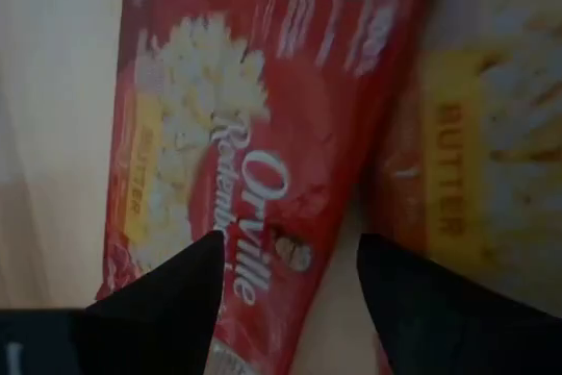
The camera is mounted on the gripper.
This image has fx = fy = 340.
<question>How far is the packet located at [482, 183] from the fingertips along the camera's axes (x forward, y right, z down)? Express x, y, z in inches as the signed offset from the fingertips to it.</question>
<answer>(-1.0, 1.8, -0.8)</answer>
